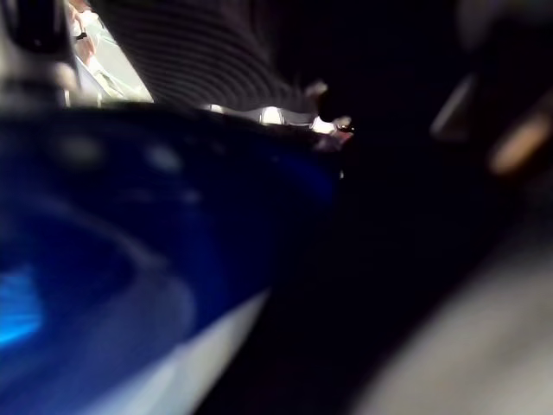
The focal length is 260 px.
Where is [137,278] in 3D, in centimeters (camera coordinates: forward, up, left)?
(5.4, -1.3, 3.1)

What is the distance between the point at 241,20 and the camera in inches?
2.88

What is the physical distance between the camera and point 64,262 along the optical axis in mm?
55

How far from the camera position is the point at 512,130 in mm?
53

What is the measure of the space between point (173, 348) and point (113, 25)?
118 millimetres

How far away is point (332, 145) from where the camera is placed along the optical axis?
81 mm

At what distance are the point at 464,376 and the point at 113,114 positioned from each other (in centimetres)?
9.9

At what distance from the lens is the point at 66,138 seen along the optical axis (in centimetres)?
6.3

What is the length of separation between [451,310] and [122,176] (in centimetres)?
7.7

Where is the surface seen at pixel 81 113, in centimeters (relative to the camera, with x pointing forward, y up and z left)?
(6.8, 2.7, 5.4)

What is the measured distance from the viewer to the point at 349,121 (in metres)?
0.061

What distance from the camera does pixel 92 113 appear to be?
0.069 m

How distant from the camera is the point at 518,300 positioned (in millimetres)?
46

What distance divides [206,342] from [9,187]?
0.192 feet

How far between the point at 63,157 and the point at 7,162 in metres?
0.014

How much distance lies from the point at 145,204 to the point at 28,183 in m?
0.028

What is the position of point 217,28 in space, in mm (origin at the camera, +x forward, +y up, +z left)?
(76, 55, 20)

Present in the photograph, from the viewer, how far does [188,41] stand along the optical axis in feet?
0.260

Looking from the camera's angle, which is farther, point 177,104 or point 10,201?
point 177,104

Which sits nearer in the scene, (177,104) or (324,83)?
(324,83)

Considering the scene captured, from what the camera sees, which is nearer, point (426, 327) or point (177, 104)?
point (426, 327)
